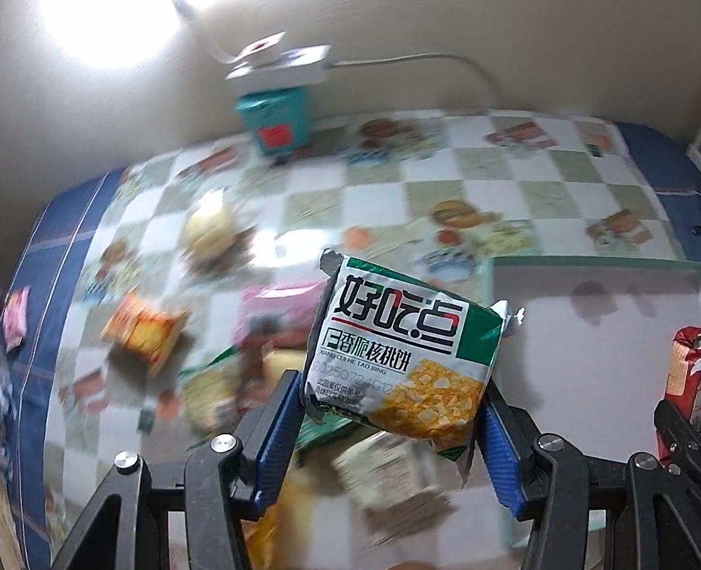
Quick one: depth of the white power strip at pixel (284, 58) in inches? Roughly is fine. Don't use digits.
Thirteen inches.

Work out how far the orange packet at pixel (142, 333) is from the camera's viewpoint. In inches, please. Roughly is fine. Don't use digits.
Eleven inches.

is the green-and-white walnut biscuit packet at pixel (401, 341) behind the surface at (665, 221) depth-wise
No.

